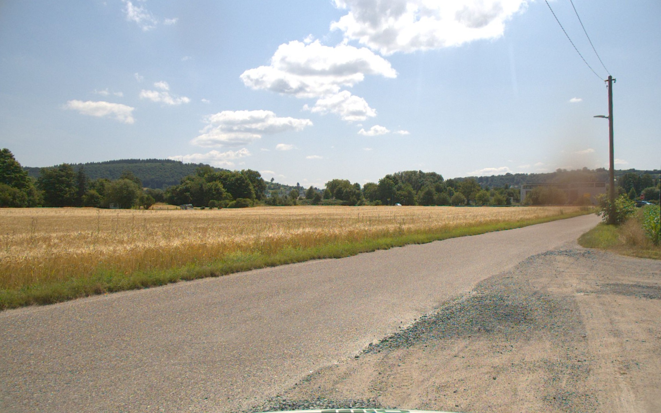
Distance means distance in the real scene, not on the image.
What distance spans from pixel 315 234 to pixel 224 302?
8889 millimetres

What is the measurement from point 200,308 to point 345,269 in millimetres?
4694

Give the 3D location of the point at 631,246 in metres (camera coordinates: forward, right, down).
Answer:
(16.21, 8.63, 1.22)

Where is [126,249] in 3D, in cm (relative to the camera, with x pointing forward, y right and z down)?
(1138, -429, 89)

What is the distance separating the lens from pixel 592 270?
12014 millimetres

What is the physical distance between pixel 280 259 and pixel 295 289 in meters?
3.46

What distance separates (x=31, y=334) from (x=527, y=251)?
13.6 metres

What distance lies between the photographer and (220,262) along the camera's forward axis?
461 inches

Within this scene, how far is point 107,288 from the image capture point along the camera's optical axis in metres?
8.58

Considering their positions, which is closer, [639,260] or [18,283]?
[18,283]

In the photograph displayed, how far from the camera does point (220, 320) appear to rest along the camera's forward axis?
6.82 m

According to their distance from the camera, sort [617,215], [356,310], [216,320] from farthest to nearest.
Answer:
[617,215]
[356,310]
[216,320]

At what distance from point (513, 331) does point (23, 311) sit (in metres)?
6.21

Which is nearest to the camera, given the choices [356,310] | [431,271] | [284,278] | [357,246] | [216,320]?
[216,320]

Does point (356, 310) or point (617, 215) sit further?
point (617, 215)

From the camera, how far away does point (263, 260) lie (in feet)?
40.7

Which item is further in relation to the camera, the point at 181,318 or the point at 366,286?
the point at 366,286

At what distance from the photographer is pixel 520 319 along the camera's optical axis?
704cm

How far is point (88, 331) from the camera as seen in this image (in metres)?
6.19

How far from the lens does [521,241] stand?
66.0 ft

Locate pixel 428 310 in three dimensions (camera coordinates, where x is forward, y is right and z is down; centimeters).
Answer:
(797, 133, 147)

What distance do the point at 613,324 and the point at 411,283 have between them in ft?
12.7

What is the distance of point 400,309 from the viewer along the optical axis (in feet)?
25.8
